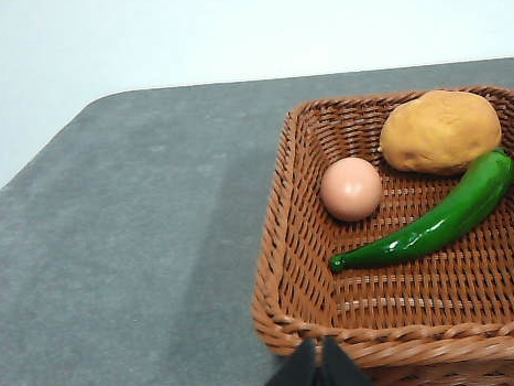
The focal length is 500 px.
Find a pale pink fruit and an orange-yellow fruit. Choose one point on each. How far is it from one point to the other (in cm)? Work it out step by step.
Pale pink fruit: pixel (351, 188), depth ≈ 33.1 cm
Orange-yellow fruit: pixel (439, 131), depth ≈ 36.2 cm
Gap across the image ≈ 7.9 cm
Depth gap = 36.2 − 33.1 = 3.1 cm
Straight-line distance = √(gap across the image² + depth gap²) = √(7.9² + 3.1²) = 8.5 cm
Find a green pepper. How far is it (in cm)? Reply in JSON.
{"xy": [432, 221], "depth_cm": 30.9}
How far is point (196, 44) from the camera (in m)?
0.665
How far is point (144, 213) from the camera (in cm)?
41.2
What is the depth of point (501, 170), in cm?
34.4
